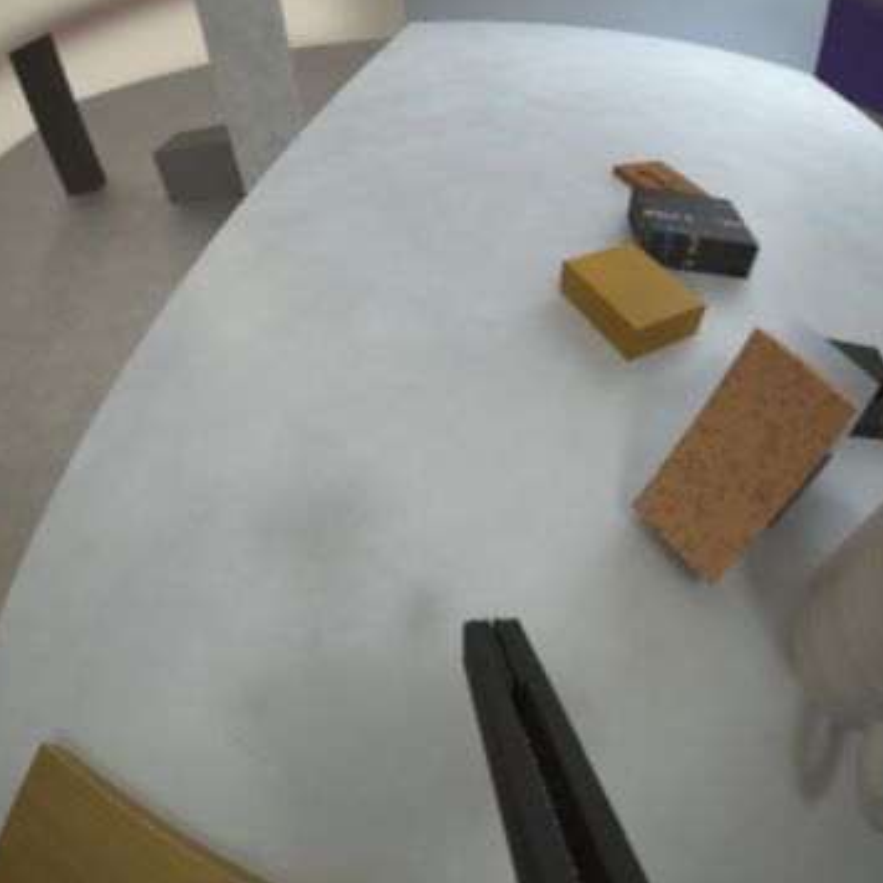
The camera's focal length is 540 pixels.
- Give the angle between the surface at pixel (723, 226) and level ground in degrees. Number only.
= 1
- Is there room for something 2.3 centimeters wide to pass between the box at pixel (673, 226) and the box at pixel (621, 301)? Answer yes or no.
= No.
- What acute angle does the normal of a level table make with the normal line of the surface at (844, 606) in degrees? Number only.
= 88
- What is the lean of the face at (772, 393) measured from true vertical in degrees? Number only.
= 31
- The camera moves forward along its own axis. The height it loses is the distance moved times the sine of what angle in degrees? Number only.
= 53
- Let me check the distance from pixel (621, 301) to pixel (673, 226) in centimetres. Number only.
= 8.9
